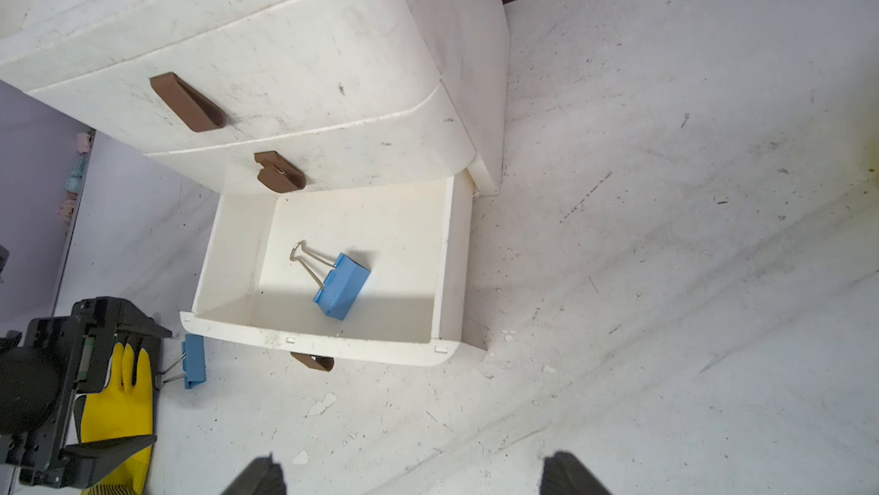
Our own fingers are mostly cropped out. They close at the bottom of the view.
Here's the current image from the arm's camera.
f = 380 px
Q1. Figure out whether the brown strap handle at pixel (203, 116) lies left or right of the hand.
[A] right
[B] left
A1. B

Q2. In the gripper's frame of reference, is the brown strap handle at pixel (203, 116) up or down from the jaws' axis, and how much?
[A] 6 cm down
[B] 6 cm up
A2. B

Q3. Teleop check — nudging the hand 20 cm forward, would it still be short of the bottom drawer at pixel (398, 228)?
[A] No
[B] Yes
A3. B

